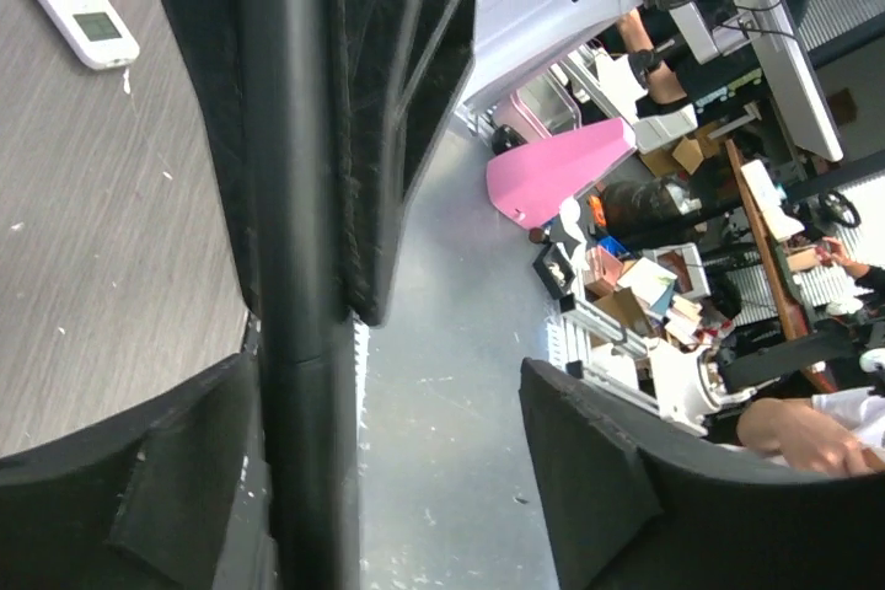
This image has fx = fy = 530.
distance from camera to the white handset (centimetres): 42.3
lateral move to align with the white handset (centimetres): 23.9 left
